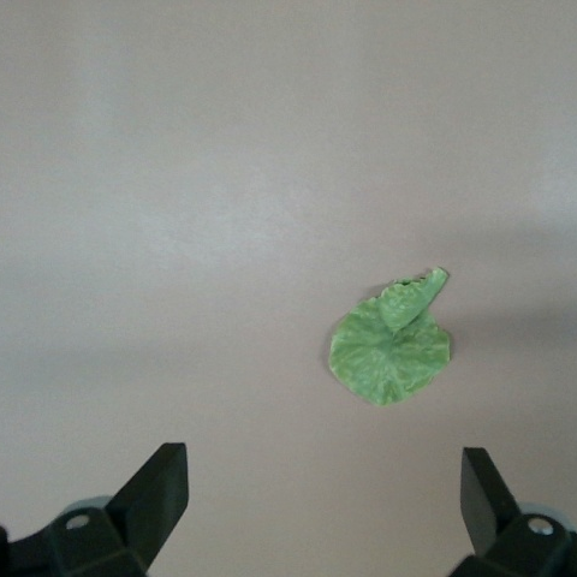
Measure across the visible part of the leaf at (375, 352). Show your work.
Physical size ~ 11.4 cm
Edges: (331, 369), (440, 329)
Size in pixels = sqrt((440 - 331)**2 + (369 - 329)**2) = 116 px
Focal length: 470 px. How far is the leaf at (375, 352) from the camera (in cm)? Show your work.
Depth = focal length * physical size / size in pixels = 470 * 11.4 / 116 = 46.2 cm
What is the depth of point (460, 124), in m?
0.428
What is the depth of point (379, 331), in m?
0.451
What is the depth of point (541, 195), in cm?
43.3
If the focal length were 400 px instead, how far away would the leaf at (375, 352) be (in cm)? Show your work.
Depth = focal length * physical size / size in pixels = 400 * 11.4 / 116 = 39.3 cm
